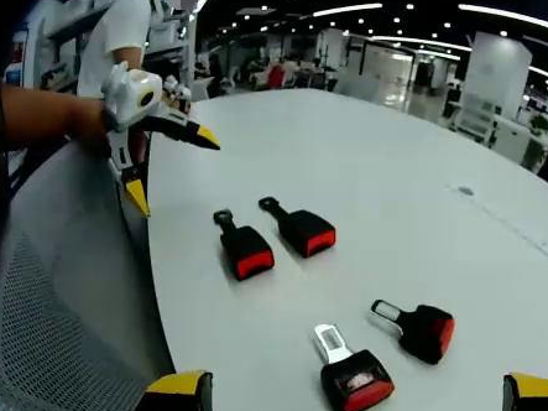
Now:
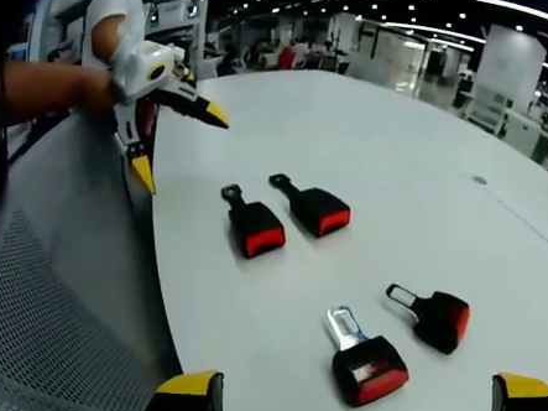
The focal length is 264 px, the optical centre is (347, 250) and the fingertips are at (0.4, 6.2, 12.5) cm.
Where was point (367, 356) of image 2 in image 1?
[353, 369]
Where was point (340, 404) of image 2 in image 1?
out of view
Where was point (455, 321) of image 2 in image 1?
[440, 332]
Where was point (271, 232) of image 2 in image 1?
[261, 254]
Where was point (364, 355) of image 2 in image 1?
[350, 369]
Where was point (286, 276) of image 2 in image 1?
[276, 296]
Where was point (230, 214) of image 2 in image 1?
[222, 239]
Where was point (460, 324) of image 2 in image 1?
[445, 336]
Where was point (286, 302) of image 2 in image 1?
[276, 321]
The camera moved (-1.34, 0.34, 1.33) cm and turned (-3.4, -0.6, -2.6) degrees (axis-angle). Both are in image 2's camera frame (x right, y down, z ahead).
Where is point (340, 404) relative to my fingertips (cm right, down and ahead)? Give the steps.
Same point in image 1: out of view, so can't triangulate
Depth by eye ~ 18.6 cm
Right of the camera ~ -0.5 cm
Down from the camera ~ 12.4 cm
From the fingertips = (right, down, depth) - fingertips = (-0.5, 12.4, 18.6) - (0.4, 6.2, 12.5) = (-0.9, 6.2, 6.1) cm
Between the fingers? no
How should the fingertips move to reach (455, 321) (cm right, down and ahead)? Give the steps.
Same point in image 1: (440, 332)
Lens distortion: too large to triangulate
Depth by eye ~ 22.4 cm
Right of the camera ~ 10.1 cm
Down from the camera ~ 6.6 cm
From the fingertips = (right, down, depth) - fingertips = (10.1, 6.6, 22.4) - (0.4, 6.2, 12.5) = (9.7, 0.4, 9.9) cm
Between the fingers? no
